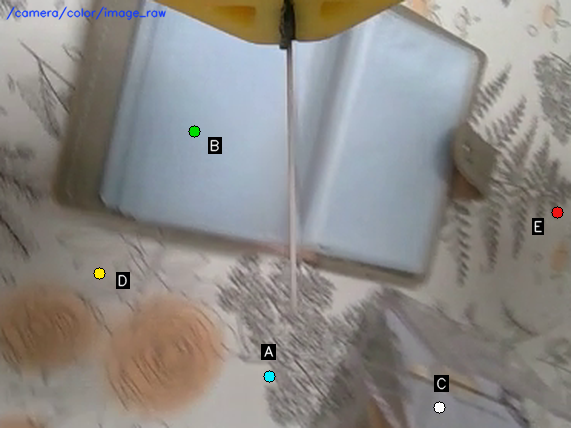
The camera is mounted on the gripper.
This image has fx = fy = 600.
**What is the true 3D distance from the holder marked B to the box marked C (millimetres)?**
135 millimetres

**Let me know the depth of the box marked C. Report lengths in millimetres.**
221 millimetres

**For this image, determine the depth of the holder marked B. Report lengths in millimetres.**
195 millimetres

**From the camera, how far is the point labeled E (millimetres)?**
302 millimetres

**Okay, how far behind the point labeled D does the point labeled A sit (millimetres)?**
37 millimetres

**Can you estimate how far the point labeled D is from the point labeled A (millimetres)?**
79 millimetres

